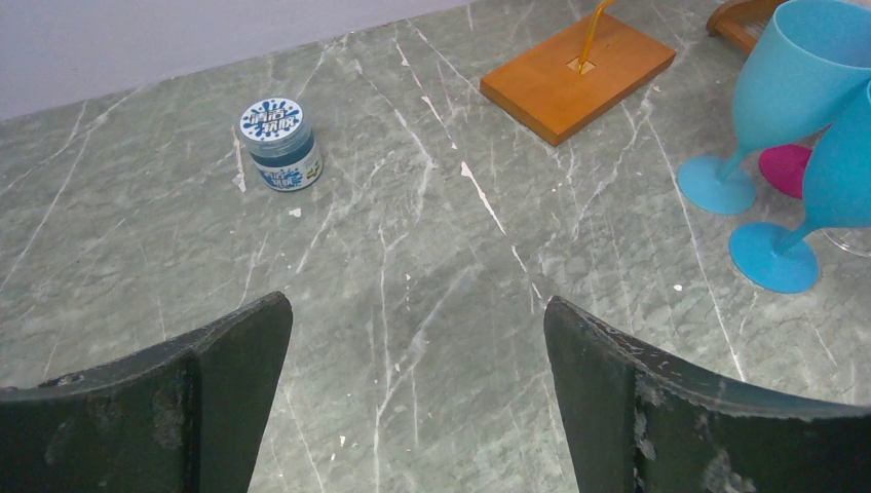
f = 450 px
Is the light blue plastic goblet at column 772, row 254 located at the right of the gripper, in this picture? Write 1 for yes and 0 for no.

1

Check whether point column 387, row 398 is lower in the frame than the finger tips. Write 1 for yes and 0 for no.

1

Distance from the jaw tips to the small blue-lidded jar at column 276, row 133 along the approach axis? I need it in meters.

~0.254 meters

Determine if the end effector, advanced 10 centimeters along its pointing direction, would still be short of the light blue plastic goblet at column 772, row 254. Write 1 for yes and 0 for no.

1

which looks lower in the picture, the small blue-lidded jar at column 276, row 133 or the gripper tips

the gripper tips

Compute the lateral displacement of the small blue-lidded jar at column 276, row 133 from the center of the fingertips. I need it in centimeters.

14.0 centimeters to the left

